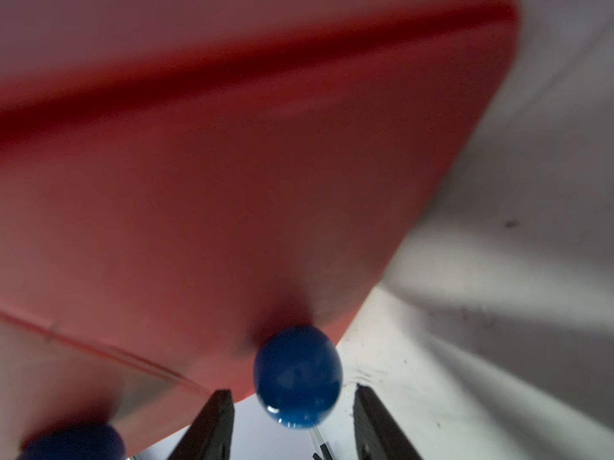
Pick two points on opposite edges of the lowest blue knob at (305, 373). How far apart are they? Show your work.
Real span ≈ 2.9 cm
Opposite edges: (253, 373), (342, 373)
Apparent span = 342 - 253 = 89 px
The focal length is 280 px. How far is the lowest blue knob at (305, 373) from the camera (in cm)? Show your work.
Distance = focal length × real span / apparent span = 280 × 2.9 / 89 = 9.1 cm
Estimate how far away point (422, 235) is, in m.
0.075
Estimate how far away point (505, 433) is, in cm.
7.1
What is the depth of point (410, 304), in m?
0.092
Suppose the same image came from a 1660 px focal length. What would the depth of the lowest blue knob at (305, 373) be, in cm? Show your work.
Distance = focal length × real span / apparent span = 1660 × 2.9 / 89 = 54.1 cm
